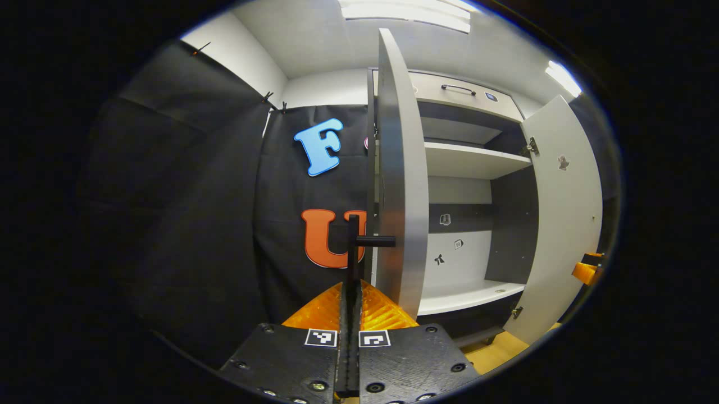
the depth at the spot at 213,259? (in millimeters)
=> About 425 mm
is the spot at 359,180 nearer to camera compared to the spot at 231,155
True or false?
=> False
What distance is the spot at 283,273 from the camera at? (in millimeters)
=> About 647 mm
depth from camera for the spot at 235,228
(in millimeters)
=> About 548 mm
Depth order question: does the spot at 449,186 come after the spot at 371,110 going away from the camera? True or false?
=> True
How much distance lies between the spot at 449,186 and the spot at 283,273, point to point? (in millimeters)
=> About 754 mm
